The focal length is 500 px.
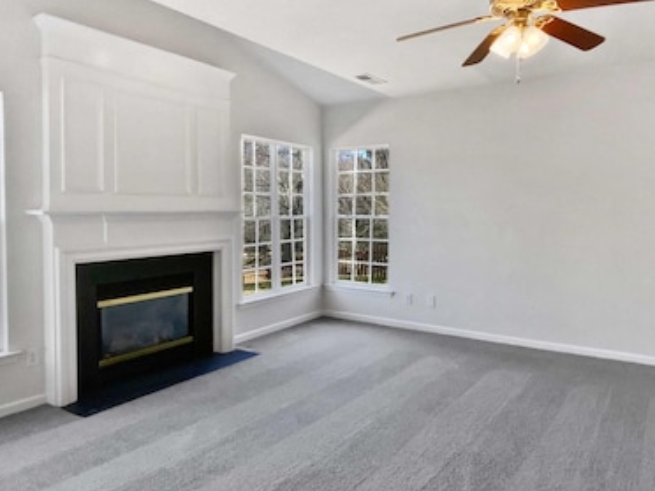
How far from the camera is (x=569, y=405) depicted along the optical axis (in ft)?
11.8

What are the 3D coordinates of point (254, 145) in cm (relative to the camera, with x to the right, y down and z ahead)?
(-81, -114, 573)

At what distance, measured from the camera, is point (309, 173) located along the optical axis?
21.5 ft

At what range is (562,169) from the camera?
4930 millimetres

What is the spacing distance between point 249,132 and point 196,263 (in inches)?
62.7

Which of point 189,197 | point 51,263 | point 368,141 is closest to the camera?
point 51,263

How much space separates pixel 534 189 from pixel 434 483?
11.4 ft

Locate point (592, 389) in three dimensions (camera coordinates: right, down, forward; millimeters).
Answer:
(2157, 1171, 3906)

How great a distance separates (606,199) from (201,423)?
163 inches

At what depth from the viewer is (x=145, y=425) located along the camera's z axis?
3453mm

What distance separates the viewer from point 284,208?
20.4 feet

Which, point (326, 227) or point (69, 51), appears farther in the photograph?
point (326, 227)

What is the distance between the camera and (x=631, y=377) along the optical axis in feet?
13.7

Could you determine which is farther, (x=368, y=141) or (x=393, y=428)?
(x=368, y=141)

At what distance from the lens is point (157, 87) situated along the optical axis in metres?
4.42

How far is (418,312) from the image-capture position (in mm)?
5958

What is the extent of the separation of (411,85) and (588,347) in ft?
10.9

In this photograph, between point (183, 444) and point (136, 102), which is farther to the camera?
point (136, 102)

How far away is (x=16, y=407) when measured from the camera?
3702 mm

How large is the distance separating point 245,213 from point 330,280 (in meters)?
1.65

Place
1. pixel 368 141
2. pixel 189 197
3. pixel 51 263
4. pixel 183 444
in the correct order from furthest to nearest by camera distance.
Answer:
pixel 368 141 → pixel 189 197 → pixel 51 263 → pixel 183 444

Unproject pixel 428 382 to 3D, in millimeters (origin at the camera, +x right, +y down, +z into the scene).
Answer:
(870, 1166, 4166)

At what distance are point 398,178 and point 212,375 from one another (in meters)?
3.16
